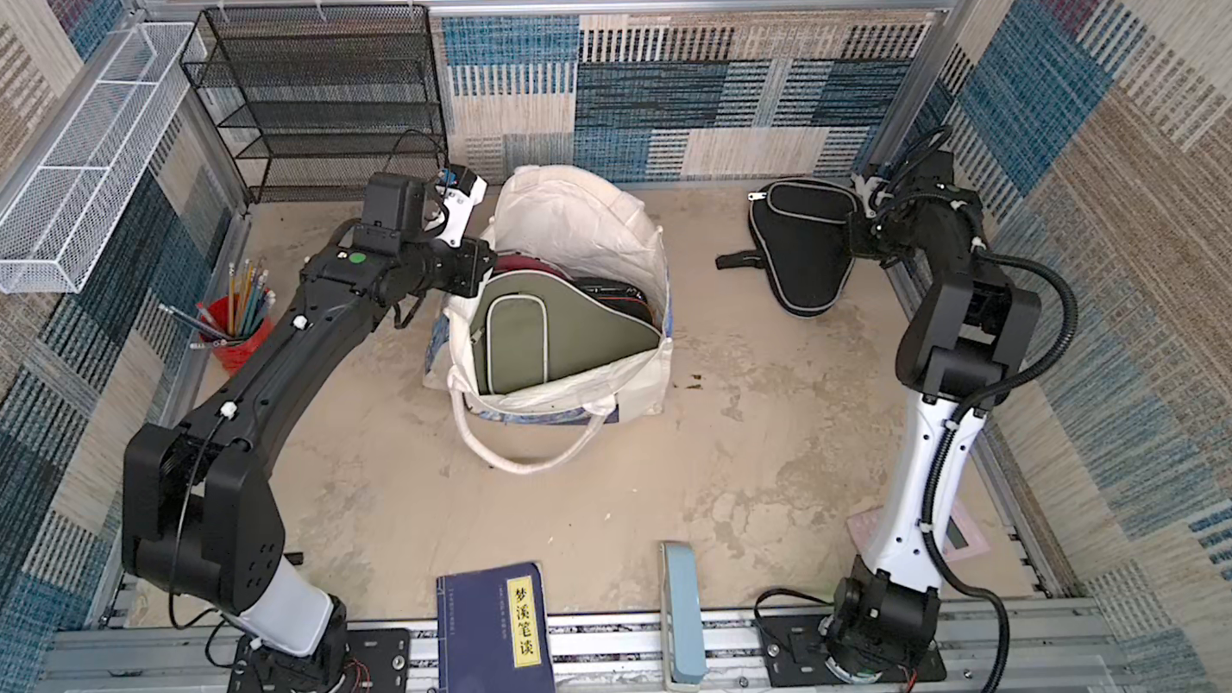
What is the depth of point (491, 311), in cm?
85.8
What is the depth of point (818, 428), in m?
0.929
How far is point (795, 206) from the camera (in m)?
1.134
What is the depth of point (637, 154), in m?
1.227
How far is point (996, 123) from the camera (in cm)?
92.3
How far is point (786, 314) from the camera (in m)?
1.043
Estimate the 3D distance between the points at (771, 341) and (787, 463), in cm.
19.7
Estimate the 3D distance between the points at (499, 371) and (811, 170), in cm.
77.6
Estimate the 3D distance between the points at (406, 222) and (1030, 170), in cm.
81.1
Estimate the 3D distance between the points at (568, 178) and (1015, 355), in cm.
52.9
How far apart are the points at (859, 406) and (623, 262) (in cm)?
42.0
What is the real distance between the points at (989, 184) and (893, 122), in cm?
23.3
